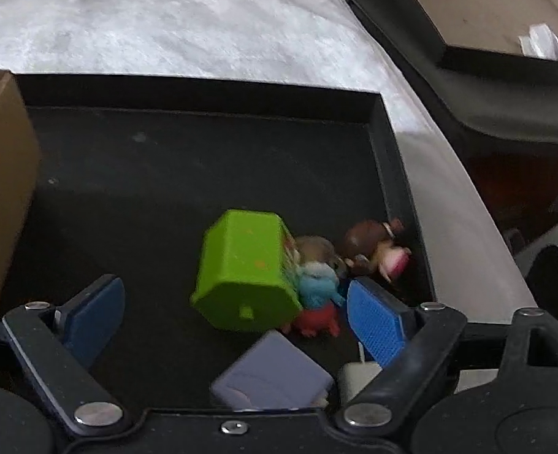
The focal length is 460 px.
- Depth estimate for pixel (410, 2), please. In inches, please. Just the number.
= 18.4
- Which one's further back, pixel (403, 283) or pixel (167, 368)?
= pixel (403, 283)
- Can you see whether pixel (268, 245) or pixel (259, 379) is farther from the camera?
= pixel (268, 245)
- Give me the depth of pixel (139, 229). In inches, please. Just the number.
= 10.0
